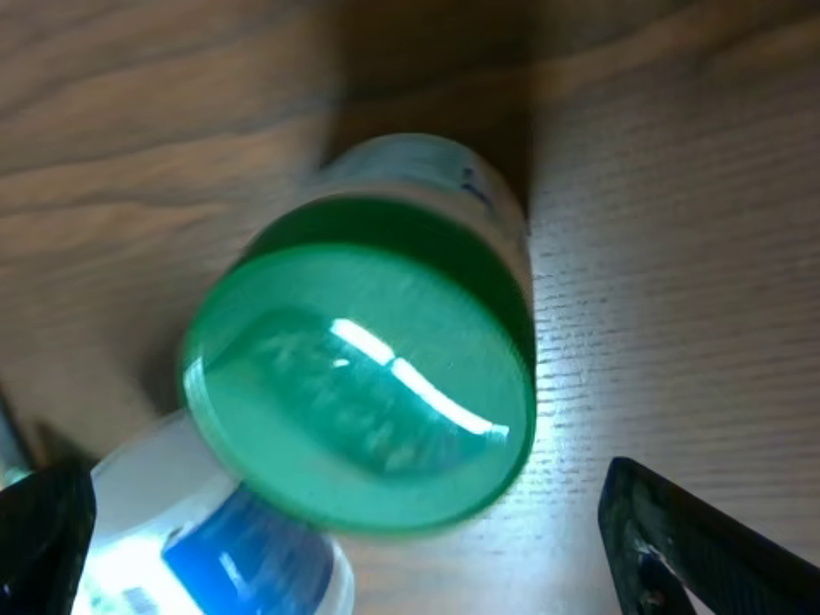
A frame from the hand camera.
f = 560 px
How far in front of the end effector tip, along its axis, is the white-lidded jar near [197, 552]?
0.041 meters
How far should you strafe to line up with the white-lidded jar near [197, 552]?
left by 0.041 meters
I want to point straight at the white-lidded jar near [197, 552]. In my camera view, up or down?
down
